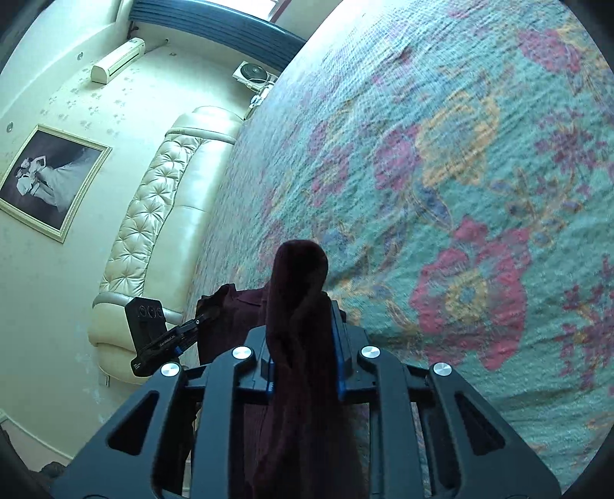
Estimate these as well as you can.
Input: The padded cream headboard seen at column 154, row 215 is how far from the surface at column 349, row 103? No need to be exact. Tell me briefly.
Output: Straight line: 1325 mm.
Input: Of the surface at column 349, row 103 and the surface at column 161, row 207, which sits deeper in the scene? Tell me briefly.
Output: The surface at column 161, row 207, I'd say.
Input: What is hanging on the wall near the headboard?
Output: A framed picture
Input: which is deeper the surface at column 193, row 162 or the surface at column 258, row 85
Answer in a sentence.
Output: That would be the surface at column 258, row 85.
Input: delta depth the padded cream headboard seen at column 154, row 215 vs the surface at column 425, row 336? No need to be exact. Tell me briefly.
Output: Roughly 1065 mm farther from the camera.
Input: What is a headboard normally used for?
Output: It stands at the head of a bed to support and cushion someone sitting up.
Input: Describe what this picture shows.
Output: A tilted view of a bedroom shows a black gripper with dark maroon fabric between its jaws over a bed with a turquoise floral cover, with a cream padded headboard and a framed picture in the background.
